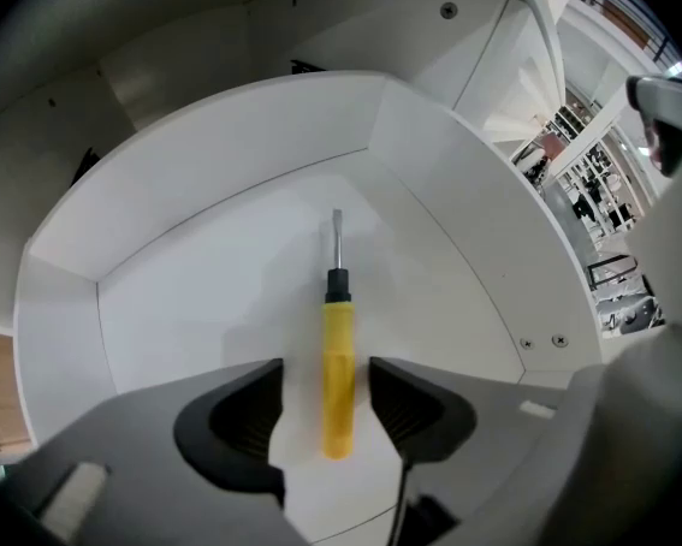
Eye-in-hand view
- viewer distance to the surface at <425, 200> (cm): 15.8
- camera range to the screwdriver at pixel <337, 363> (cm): 10.6
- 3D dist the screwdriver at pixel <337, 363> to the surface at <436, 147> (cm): 17.5
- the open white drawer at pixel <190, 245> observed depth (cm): 11.4
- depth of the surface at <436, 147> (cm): 12.0
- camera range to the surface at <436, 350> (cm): 12.3
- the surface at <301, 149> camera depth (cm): 13.8
